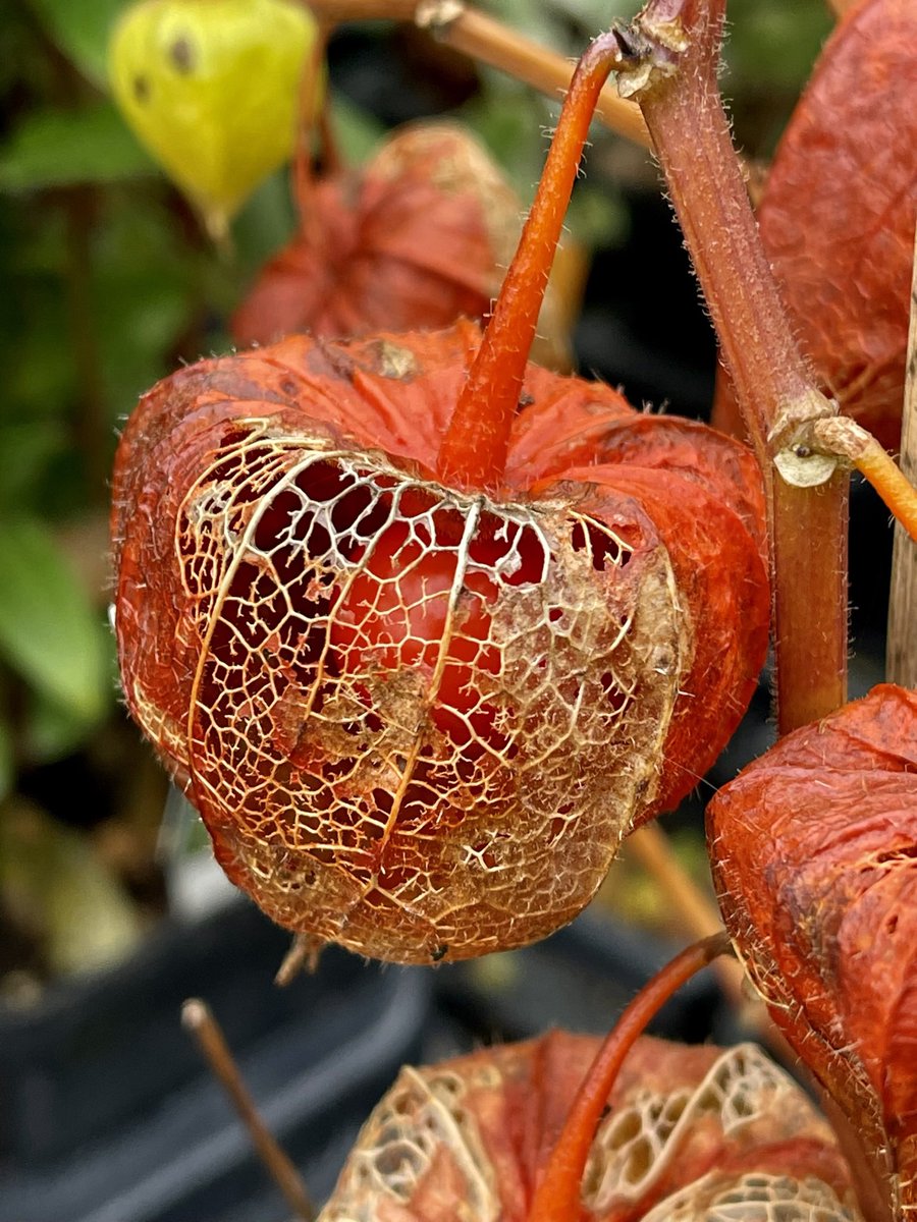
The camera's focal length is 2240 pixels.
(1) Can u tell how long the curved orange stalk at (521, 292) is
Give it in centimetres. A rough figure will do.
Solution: About 3 centimeters
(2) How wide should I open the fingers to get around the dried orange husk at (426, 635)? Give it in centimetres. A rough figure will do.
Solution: About 5 centimeters
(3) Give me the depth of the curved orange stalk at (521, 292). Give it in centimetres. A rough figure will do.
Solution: About 16 centimeters
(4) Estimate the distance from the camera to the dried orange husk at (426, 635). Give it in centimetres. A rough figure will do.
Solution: About 16 centimeters
